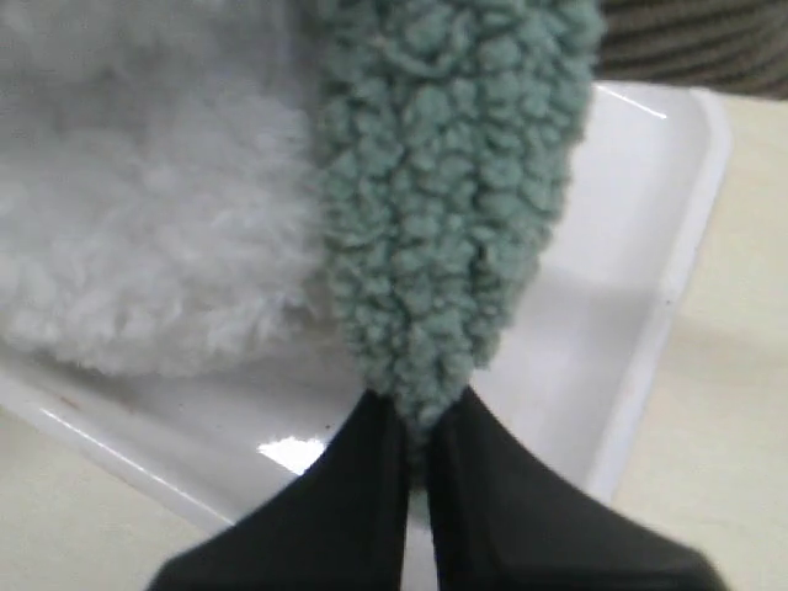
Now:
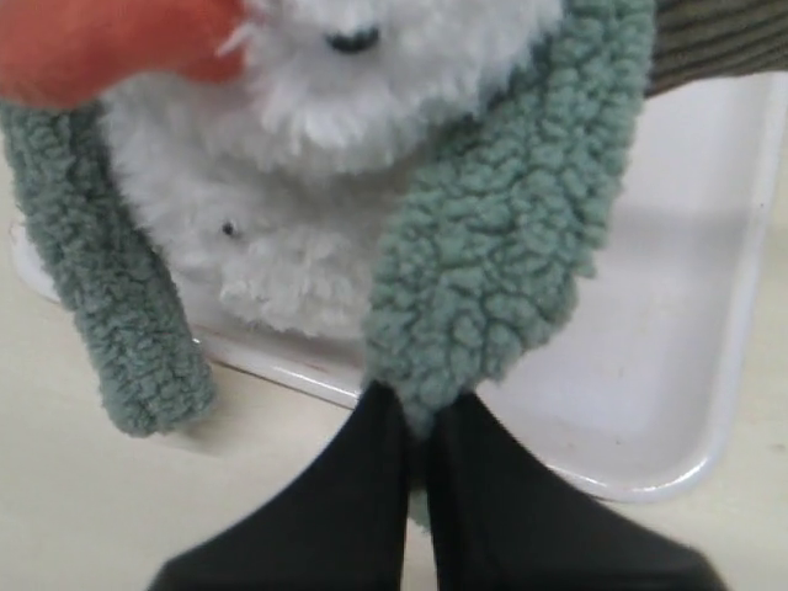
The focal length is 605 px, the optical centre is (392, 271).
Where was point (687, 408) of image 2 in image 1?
hidden
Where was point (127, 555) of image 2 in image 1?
out of view
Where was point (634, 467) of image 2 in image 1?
out of view
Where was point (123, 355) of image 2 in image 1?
out of view
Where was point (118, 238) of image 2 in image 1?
out of view
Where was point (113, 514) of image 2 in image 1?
out of view
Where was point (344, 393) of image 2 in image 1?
[99, 445]
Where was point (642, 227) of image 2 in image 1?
[535, 293]
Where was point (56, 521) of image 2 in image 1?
out of view
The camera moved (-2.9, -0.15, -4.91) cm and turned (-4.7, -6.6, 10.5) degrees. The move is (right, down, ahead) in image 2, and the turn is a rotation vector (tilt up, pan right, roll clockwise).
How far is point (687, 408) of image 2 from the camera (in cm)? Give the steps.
Match in image 1: hidden, so can't triangulate
Estimated depth ≈ 19.4 cm
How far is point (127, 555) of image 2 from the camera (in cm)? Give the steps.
Match in image 1: out of view, so can't triangulate
Estimated depth ≈ 20.3 cm
